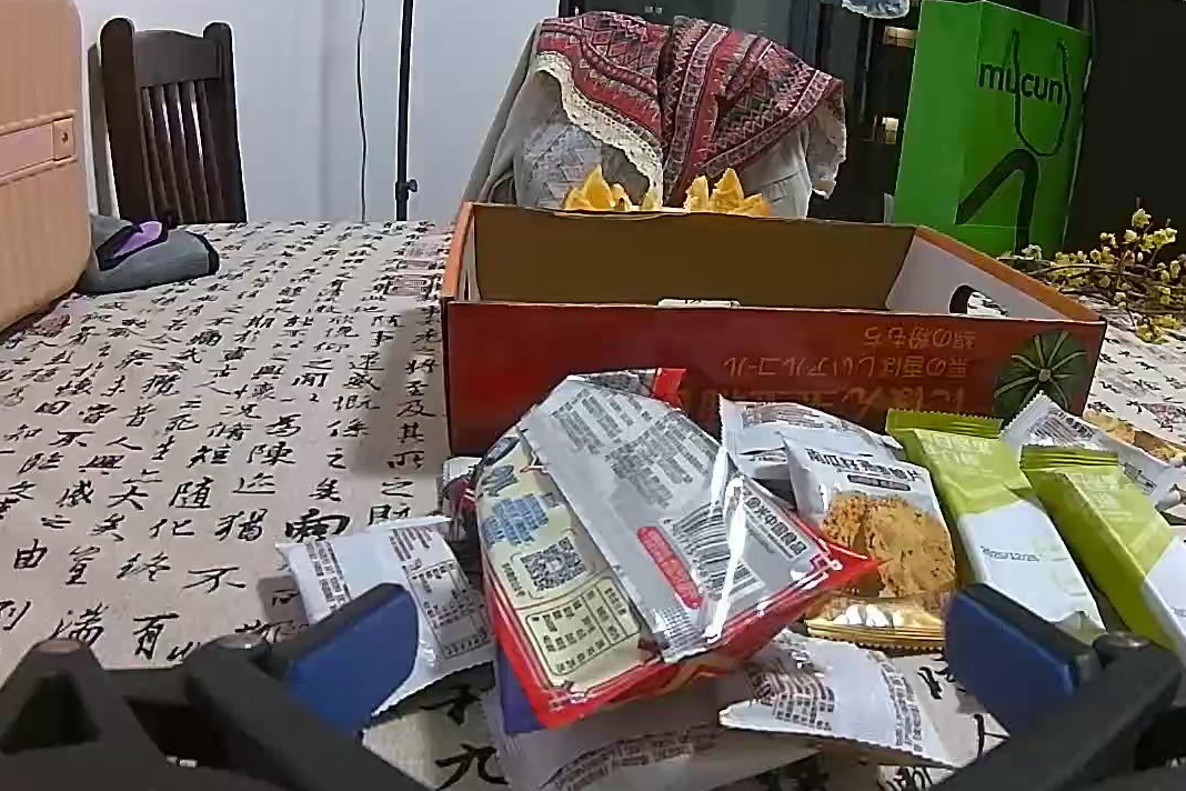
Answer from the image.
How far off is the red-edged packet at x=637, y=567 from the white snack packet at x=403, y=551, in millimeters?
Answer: 83 millimeters
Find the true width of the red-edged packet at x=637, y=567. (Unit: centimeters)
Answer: 7.8 centimeters
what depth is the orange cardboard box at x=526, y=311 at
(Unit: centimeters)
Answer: 32.7 centimeters
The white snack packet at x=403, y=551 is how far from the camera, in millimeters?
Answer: 240 millimeters
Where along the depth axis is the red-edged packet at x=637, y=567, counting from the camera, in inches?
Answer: 8.0 inches
